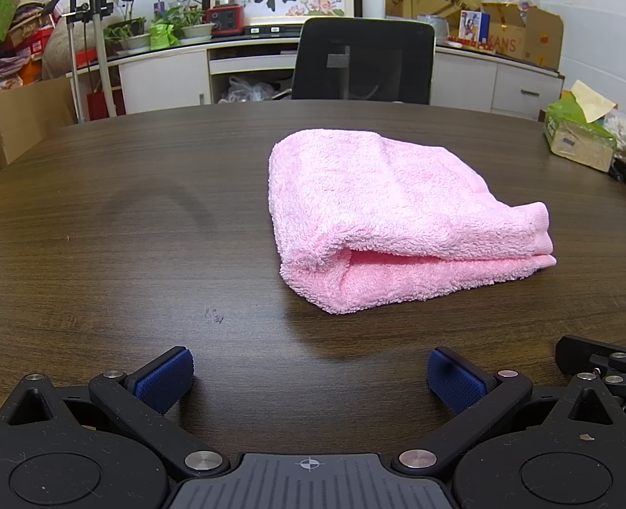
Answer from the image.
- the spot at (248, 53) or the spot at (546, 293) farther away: spot at (248, 53)
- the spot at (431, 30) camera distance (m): 0.892
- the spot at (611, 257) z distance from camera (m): 0.220
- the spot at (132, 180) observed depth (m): 0.314
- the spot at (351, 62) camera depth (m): 1.032
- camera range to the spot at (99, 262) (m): 0.212
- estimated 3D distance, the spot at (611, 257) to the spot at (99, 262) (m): 0.384
